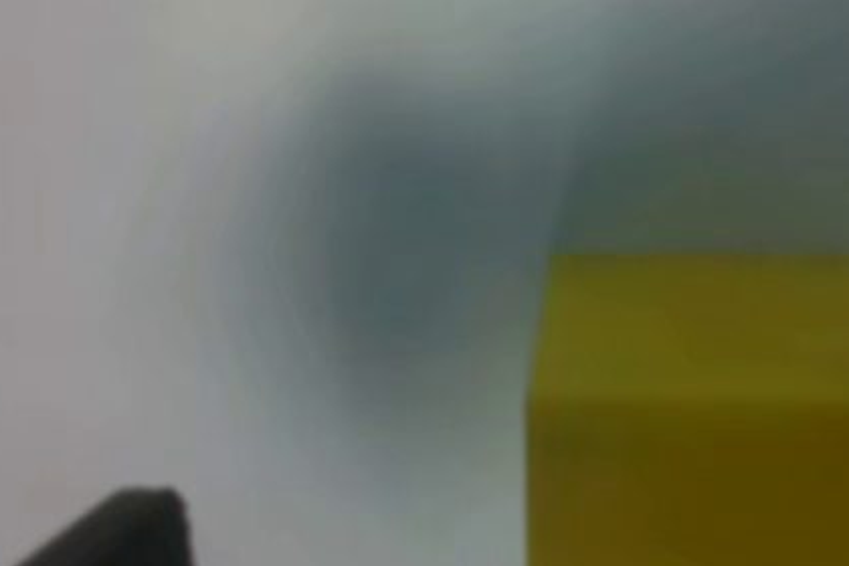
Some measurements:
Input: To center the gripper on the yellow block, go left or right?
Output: right
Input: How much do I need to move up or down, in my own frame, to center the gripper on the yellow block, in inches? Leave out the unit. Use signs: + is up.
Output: 0.4
